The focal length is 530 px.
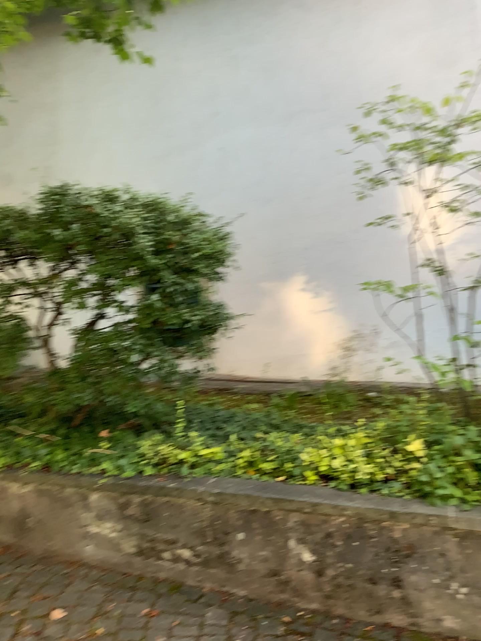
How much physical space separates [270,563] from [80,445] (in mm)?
1228

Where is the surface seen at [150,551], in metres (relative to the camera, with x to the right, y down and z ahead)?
(-0.43, 1.15, 2.59)

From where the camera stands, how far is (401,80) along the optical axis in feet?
9.91

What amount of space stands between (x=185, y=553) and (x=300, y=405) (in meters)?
1.35

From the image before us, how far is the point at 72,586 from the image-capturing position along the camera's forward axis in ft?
7.66

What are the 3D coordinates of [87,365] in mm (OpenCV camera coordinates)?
(-917, 315, 3215)

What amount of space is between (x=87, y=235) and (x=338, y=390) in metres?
2.25

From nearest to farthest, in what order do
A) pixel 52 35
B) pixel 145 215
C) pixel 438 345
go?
pixel 145 215 → pixel 52 35 → pixel 438 345

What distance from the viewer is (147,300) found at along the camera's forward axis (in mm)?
2721

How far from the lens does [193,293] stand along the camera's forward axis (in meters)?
2.77

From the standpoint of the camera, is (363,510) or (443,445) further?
(443,445)

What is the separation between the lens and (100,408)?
131 inches

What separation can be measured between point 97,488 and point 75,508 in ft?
0.59

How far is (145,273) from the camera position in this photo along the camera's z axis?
2715 millimetres

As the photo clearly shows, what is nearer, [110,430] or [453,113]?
[453,113]

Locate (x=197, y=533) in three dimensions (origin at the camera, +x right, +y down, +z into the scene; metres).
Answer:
(-0.20, 1.03, 2.50)

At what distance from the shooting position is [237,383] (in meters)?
4.19

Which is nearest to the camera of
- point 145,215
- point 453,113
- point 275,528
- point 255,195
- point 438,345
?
point 275,528

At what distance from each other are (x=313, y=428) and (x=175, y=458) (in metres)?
0.76

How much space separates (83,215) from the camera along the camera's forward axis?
9.25ft

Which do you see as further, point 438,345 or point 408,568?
point 438,345

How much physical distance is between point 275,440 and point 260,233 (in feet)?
5.02

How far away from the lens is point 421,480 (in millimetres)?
2193
